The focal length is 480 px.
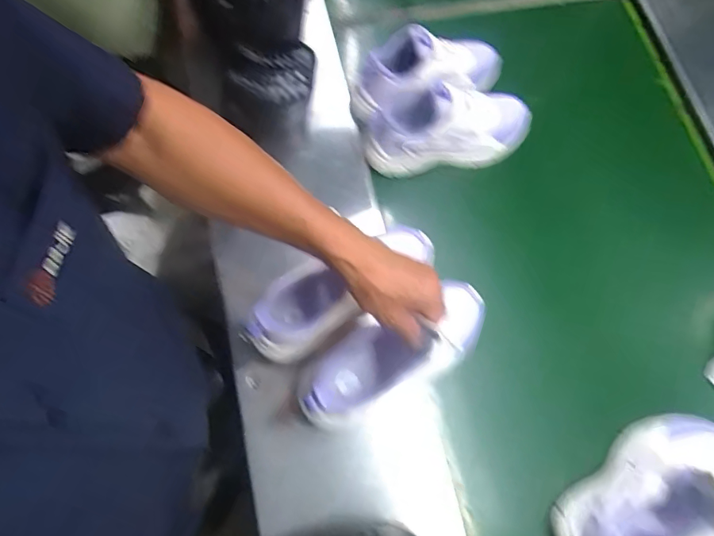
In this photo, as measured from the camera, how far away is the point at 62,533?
0.880 ft

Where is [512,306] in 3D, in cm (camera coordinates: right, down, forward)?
(27.4, 6.7, 83.9)

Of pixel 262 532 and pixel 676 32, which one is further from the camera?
pixel 676 32

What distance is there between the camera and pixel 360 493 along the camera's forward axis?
586mm

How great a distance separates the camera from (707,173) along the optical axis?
77.8cm

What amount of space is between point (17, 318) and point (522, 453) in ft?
2.741

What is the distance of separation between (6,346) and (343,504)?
46.0 cm

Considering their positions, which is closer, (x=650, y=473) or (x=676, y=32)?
(x=650, y=473)

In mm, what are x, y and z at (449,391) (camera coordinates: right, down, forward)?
(182, 243, 937)

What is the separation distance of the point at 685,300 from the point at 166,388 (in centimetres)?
69.5

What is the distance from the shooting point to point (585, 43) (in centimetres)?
86.8

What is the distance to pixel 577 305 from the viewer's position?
780 mm

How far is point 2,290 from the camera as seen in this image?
234mm

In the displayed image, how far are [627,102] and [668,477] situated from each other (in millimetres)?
624

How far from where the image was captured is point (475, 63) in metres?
0.755

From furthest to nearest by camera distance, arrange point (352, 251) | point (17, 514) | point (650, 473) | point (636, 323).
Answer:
point (636, 323), point (650, 473), point (352, 251), point (17, 514)

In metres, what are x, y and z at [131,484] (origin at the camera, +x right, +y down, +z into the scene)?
(-0.152, 0.146, 0.321)

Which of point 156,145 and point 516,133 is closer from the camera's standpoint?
point 156,145

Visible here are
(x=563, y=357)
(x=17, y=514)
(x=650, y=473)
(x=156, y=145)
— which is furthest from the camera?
(x=563, y=357)

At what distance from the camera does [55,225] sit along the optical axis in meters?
0.266

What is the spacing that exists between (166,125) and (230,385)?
1.152ft

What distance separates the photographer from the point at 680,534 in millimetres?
532

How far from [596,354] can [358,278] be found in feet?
1.734
